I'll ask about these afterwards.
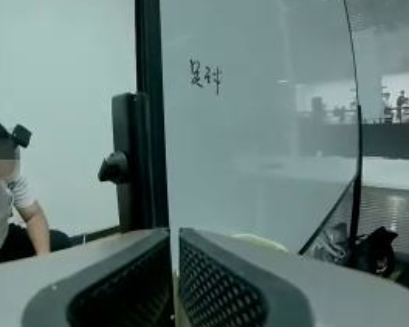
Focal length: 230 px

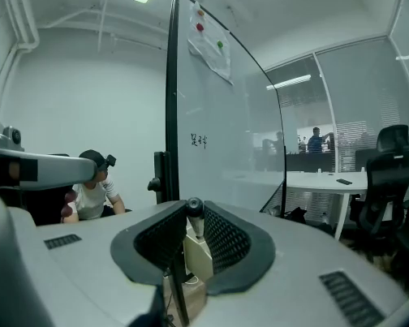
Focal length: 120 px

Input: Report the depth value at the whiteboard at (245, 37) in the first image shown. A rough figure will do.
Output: 25 cm.
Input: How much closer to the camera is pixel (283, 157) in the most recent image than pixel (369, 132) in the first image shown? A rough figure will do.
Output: 54 cm.
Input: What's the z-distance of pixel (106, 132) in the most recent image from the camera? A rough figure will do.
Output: 147 cm.
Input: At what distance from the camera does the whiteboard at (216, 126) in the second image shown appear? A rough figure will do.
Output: 28 cm.
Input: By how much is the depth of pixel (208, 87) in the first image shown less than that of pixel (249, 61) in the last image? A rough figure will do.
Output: 27 cm.
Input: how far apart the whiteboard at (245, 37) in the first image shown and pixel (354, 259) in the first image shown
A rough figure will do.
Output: 139 cm.
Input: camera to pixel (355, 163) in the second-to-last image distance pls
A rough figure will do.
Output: 91 cm.
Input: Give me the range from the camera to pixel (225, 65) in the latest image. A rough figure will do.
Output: 31 cm.
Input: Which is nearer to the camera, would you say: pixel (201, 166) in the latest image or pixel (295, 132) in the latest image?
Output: Pixel (201, 166) in the latest image.
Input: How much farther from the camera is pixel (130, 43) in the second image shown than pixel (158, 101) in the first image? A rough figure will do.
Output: 124 cm.
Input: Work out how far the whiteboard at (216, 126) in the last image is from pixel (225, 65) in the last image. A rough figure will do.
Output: 22 cm.
